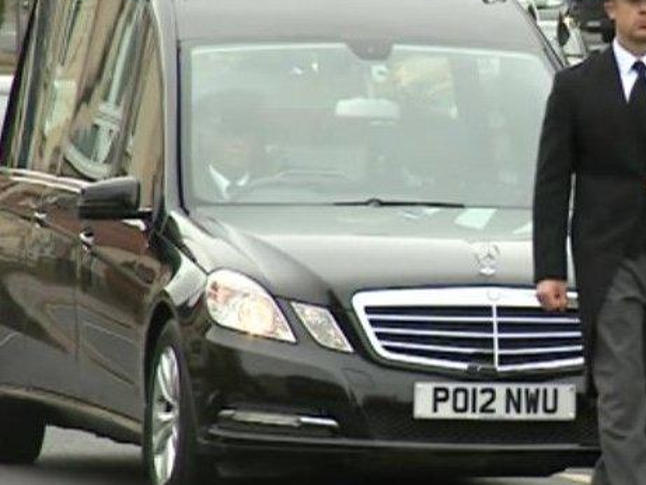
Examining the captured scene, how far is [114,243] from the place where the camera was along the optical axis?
48.9 feet

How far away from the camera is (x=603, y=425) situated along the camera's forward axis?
1271cm

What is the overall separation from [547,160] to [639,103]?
0.33 metres

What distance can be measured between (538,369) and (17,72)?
4408 millimetres

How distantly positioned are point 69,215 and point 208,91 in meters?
0.87

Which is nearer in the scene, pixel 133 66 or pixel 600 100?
pixel 600 100

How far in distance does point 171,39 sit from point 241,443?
2.00m

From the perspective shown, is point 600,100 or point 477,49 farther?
point 477,49

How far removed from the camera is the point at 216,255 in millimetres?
13914

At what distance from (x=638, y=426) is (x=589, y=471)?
3.60m

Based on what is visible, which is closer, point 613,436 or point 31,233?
point 613,436

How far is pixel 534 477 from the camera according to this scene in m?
15.0

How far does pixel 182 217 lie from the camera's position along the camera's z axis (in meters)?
14.4

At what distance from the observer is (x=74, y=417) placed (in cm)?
1555

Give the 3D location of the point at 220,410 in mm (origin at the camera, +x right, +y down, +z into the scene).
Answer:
(-323, 529, 13615)

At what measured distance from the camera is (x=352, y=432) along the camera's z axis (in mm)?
13507

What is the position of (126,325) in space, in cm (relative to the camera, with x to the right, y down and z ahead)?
(-66, 28, 1461)

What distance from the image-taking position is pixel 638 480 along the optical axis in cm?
1260

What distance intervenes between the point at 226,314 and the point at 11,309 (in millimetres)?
2786

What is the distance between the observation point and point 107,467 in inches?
643

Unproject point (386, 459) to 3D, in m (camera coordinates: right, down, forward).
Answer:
(0.20, 0.68, 13.54)
